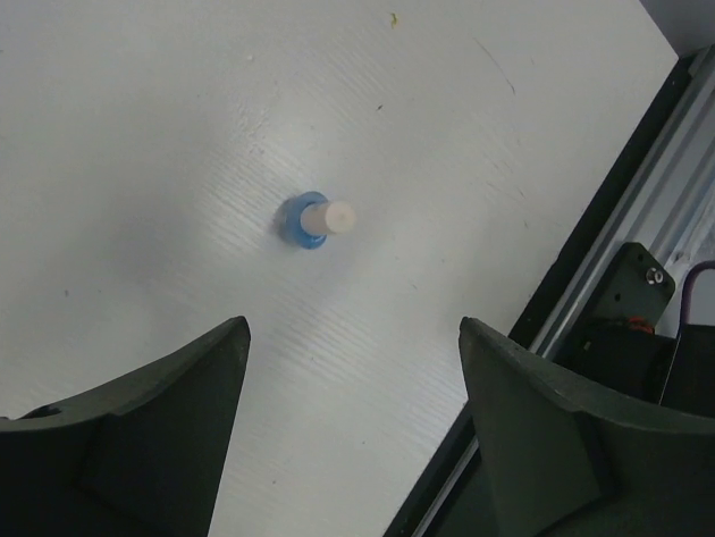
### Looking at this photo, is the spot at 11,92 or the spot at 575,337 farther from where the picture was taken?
spot at 575,337

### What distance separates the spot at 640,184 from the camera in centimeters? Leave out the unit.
36.7

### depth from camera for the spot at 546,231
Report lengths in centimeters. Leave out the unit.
34.0

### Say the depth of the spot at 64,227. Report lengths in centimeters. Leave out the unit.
23.1

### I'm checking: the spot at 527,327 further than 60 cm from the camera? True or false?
False

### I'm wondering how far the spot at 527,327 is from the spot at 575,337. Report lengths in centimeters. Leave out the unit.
4.2

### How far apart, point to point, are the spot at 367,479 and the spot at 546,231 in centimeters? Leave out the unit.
22.6

